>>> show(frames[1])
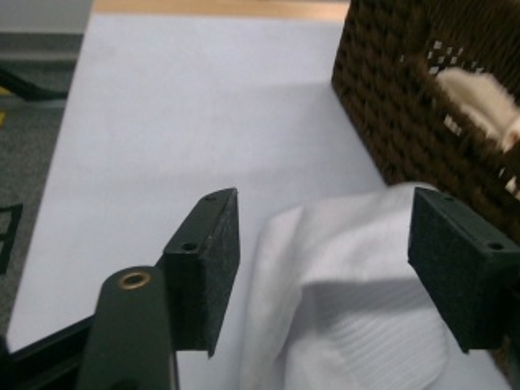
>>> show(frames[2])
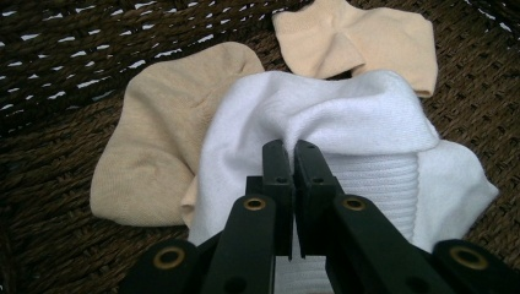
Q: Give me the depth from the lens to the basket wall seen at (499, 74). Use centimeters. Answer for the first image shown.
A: 13.4 cm
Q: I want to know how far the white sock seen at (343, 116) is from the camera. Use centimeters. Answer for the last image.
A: 10.2 cm
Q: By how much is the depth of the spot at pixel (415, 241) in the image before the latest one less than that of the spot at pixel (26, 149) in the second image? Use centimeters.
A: 5.9 cm
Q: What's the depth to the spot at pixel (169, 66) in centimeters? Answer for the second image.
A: 17.1 cm
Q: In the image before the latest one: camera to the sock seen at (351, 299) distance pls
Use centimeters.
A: 16.4 cm
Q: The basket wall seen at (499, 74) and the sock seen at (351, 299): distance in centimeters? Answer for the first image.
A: 11.6 cm
